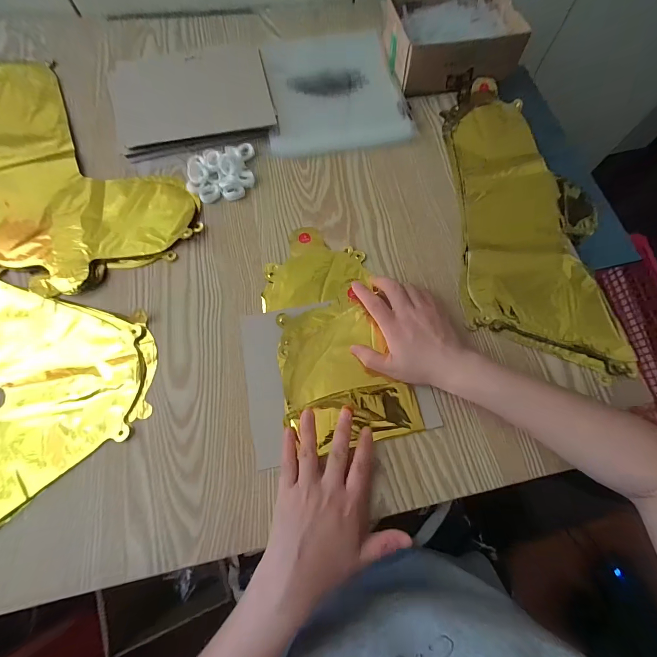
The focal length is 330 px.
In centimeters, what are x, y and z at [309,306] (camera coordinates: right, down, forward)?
(-2.1, -2.6, 38.0)

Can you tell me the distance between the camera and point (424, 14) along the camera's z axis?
482 mm

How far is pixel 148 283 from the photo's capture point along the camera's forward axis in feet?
1.31

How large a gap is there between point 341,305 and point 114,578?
0.33 m

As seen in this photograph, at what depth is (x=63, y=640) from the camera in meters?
0.77

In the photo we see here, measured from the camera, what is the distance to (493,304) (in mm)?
375

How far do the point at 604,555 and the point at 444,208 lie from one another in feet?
2.27

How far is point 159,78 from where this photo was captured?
1.704ft

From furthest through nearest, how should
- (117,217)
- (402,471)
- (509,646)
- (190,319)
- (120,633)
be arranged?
(120,633)
(117,217)
(190,319)
(402,471)
(509,646)

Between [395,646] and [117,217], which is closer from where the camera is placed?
[395,646]

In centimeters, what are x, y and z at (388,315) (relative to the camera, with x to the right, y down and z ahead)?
(6.5, -1.4, 34.0)

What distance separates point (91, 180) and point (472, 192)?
1.682ft

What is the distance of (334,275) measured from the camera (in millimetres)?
395

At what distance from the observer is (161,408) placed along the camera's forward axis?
35.3cm

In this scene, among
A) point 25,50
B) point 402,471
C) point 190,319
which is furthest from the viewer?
point 25,50

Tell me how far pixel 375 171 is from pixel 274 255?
192 mm

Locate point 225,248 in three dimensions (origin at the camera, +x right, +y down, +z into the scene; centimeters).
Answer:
(-12.8, -10.0, 41.4)

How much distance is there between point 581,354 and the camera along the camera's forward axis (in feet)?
1.18

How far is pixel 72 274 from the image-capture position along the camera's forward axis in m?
0.39

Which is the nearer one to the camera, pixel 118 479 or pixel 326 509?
pixel 326 509

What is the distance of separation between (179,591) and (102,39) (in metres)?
1.11

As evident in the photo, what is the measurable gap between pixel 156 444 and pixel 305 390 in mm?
156

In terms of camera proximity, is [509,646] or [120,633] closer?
[509,646]
